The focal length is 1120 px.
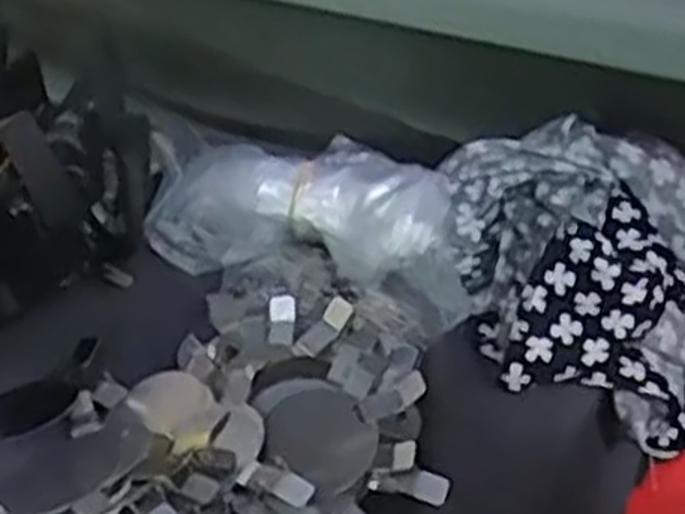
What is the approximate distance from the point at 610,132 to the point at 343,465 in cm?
30.7

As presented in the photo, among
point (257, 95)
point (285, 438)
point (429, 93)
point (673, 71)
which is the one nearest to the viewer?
point (285, 438)

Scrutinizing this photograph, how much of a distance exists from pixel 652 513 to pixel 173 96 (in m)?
0.554

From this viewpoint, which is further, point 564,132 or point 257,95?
point 257,95

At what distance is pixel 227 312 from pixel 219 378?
7.2 centimetres

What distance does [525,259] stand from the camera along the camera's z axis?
2.059 feet

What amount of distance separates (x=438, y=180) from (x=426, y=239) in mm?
42

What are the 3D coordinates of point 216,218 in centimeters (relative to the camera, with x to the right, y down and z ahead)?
(-7.9, -2.4, 71.4)

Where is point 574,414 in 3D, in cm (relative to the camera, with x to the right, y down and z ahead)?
(13.0, 8.8, 61.8)

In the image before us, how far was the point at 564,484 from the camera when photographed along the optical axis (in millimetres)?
641

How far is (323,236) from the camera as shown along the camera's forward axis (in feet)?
2.262

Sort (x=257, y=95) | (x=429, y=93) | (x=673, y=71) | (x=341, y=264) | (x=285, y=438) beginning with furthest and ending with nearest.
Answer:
1. (x=257, y=95)
2. (x=429, y=93)
3. (x=341, y=264)
4. (x=673, y=71)
5. (x=285, y=438)

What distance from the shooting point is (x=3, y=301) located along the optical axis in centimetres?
64.3

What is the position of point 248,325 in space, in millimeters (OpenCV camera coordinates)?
(-50, 37, 597)

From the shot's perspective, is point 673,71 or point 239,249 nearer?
point 673,71

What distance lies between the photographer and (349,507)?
0.493 m

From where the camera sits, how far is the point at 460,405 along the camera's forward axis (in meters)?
0.600

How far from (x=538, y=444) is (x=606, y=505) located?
8.4cm

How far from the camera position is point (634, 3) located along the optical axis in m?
0.636

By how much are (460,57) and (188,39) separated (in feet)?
0.905

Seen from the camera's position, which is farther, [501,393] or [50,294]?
[50,294]

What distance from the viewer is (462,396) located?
23.72 inches

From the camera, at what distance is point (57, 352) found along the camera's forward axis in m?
0.656
